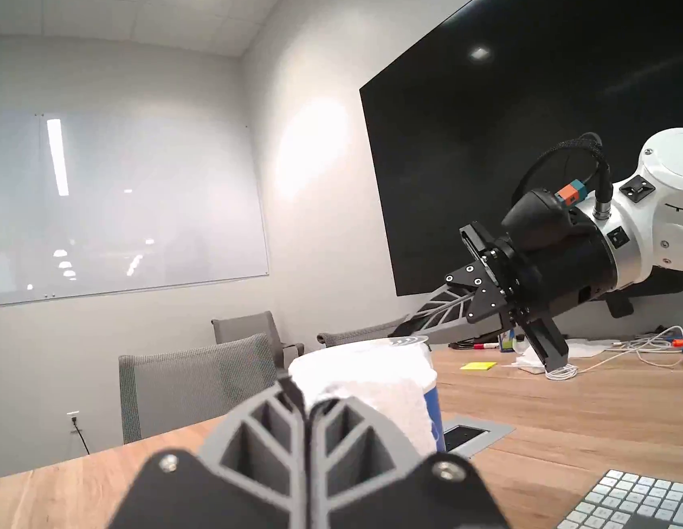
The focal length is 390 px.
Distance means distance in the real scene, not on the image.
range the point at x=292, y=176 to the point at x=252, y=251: 2.3 feet.
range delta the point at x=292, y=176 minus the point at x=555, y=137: 5.0 feet.
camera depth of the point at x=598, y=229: 0.9 feet.
